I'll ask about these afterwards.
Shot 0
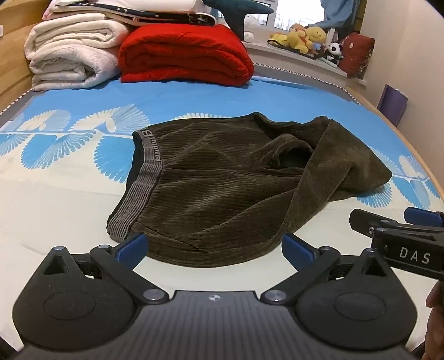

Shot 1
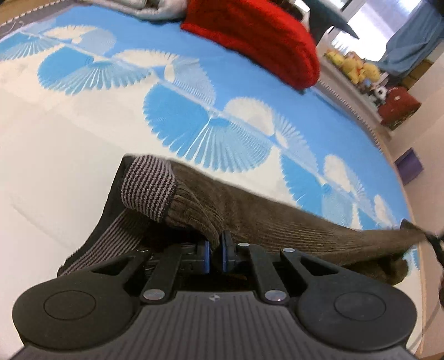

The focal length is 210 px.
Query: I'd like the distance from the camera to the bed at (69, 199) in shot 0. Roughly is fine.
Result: 29 cm
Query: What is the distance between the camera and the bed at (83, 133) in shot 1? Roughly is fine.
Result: 22 cm
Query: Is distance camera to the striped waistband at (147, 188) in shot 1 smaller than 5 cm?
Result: no
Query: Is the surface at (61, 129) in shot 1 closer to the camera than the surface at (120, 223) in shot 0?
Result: yes
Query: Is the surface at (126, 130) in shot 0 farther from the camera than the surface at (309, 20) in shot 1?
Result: no
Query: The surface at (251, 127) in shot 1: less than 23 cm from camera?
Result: no
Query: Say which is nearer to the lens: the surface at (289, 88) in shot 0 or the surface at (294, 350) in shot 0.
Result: the surface at (294, 350) in shot 0
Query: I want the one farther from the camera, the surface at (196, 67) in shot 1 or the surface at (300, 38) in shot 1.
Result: the surface at (300, 38) in shot 1
